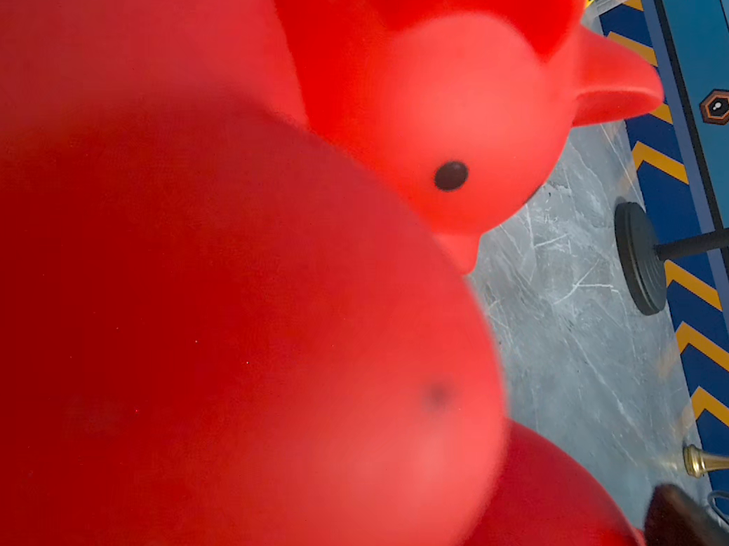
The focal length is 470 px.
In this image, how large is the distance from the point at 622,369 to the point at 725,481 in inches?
12.86

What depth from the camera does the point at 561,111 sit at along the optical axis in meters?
0.097

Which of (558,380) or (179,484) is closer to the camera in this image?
(179,484)

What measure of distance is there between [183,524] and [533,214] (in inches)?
11.38

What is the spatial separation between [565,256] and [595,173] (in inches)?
5.12

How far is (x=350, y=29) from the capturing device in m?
0.079

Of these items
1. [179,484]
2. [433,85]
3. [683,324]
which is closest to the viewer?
[179,484]

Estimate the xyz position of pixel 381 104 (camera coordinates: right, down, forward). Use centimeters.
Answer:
(0.3, -2.8, 8.3)

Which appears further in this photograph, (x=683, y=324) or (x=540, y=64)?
(x=683, y=324)

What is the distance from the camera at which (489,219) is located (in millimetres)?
108

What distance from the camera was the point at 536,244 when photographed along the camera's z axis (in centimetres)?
28.3

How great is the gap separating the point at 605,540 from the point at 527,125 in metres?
0.074

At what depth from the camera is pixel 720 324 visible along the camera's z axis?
22.53 inches

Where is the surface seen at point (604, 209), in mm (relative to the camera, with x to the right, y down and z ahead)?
(219, -55, 399)

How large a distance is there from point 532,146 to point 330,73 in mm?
46

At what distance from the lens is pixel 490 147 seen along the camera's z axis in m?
0.093

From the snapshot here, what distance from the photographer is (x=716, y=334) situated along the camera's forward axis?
1.885 feet

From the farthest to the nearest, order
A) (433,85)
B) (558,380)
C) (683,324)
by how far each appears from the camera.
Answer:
(683,324), (558,380), (433,85)

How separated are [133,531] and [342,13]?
7.5cm

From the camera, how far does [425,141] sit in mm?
87

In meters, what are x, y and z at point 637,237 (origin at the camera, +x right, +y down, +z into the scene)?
(0.266, -0.032, 0.424)

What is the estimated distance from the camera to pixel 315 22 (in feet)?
0.258
